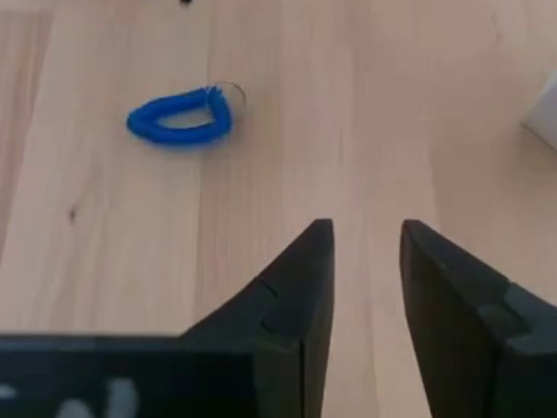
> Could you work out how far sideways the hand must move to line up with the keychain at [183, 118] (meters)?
left 0.094 meters
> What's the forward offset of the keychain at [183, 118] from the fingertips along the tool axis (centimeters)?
17.4 centimeters
